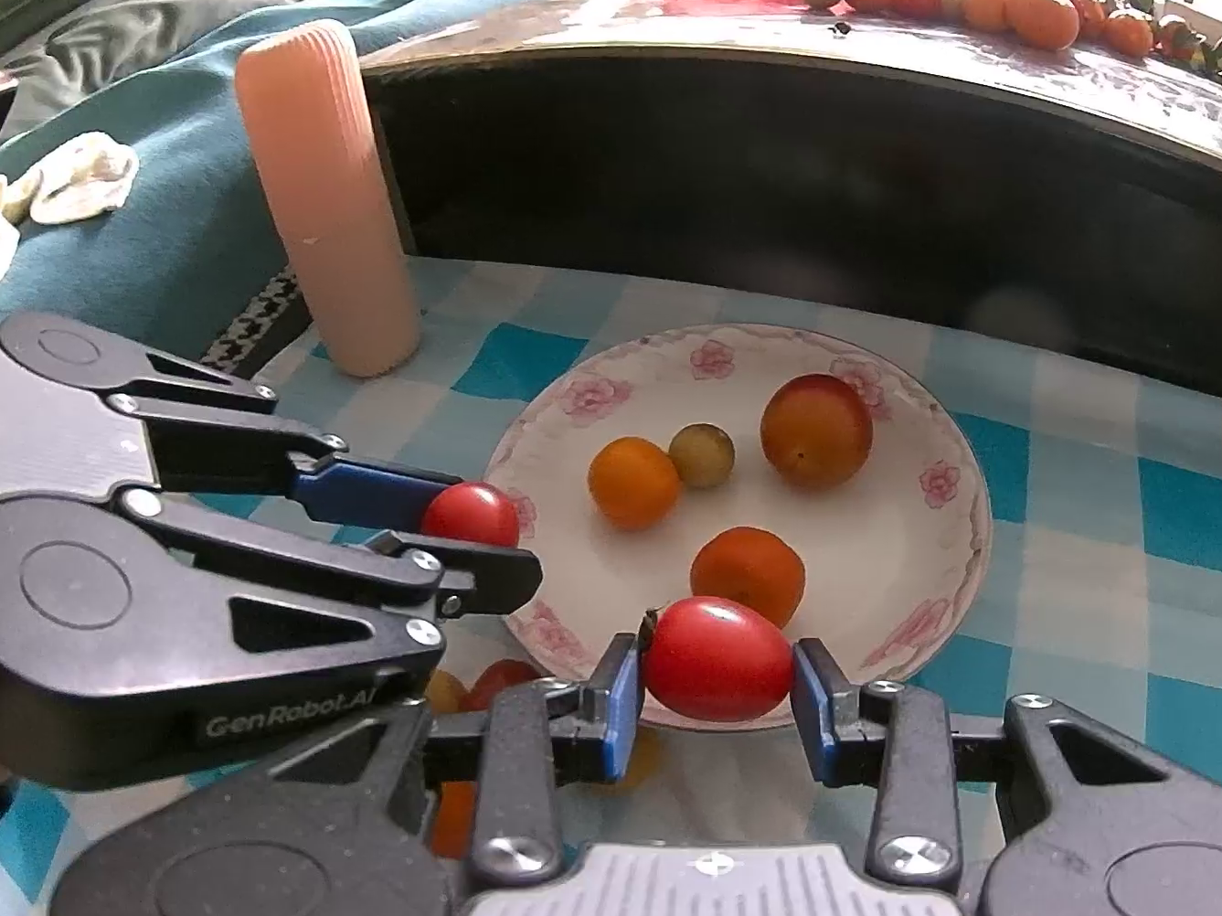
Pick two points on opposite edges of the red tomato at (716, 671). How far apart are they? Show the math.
True size ≈ 2.5 cm
Edges: (699, 719), (741, 606)
Apparent size = √((741 - 699)² + (719 - 606)²) = 121 px
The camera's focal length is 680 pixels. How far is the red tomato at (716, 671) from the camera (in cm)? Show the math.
Depth = focal length · true size / apparent size = 680 · 2.5 / 121 = 14.0 cm
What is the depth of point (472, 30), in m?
0.333
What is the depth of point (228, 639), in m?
0.074
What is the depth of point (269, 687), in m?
0.075
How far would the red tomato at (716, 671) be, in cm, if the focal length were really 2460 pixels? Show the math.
Depth = focal length · true size / apparent size = 2460 · 2.5 / 121 = 50.8 cm
